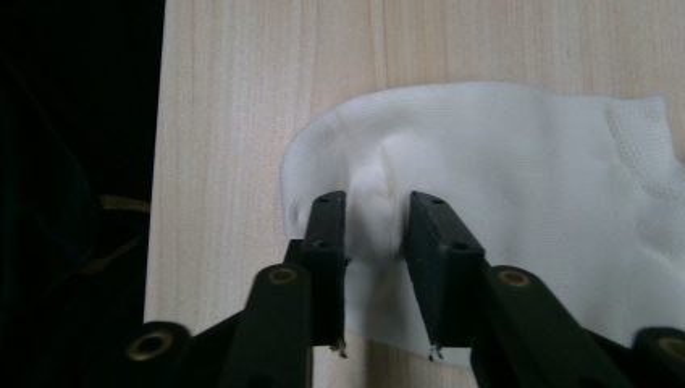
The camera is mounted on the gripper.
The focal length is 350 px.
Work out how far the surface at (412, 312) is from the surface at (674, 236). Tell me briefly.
Just about 8 cm.
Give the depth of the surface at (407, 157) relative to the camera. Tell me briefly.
11 cm.
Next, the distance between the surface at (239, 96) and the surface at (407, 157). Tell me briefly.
About 7 cm apart.
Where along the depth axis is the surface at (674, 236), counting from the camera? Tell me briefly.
The camera is 11 cm from the surface at (674, 236).
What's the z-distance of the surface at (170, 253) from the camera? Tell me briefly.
Approximately 12 cm.
